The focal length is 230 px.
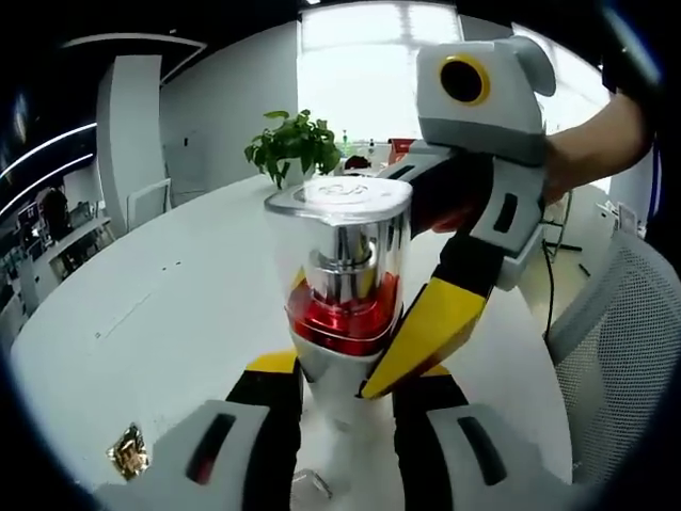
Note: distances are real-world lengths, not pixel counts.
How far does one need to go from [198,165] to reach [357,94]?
2.285m

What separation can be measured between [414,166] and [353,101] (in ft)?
7.784

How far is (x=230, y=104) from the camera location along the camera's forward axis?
207.5 centimetres

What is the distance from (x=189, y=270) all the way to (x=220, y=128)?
2797 millimetres

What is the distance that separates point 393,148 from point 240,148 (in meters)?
2.129

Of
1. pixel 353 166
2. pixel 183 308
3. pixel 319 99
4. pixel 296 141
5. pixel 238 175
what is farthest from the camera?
pixel 238 175

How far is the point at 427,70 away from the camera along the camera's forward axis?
85mm

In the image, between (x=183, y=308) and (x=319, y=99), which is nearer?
(x=183, y=308)

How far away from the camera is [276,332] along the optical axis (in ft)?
0.755

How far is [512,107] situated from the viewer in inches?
2.49

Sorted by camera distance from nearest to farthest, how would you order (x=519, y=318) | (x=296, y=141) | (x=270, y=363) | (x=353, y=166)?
(x=270, y=363)
(x=519, y=318)
(x=296, y=141)
(x=353, y=166)

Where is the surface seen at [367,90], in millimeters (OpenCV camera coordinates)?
(266, -1684, 1842)

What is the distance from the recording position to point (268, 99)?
2018 millimetres

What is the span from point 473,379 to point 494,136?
0.641ft

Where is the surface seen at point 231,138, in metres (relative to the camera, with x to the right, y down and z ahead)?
(-1.360, -1.444, 2.287)

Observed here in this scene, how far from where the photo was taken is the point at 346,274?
0.209 feet

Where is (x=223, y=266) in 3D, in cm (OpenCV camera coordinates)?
(-20.3, 1.9, 35.6)

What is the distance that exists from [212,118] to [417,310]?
10.618ft

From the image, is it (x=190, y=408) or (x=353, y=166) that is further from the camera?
(x=353, y=166)

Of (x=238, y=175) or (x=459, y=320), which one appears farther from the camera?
(x=238, y=175)

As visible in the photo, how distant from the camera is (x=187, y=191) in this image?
107.97 inches

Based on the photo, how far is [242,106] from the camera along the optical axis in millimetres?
2079

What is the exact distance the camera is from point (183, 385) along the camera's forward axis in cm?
15.5
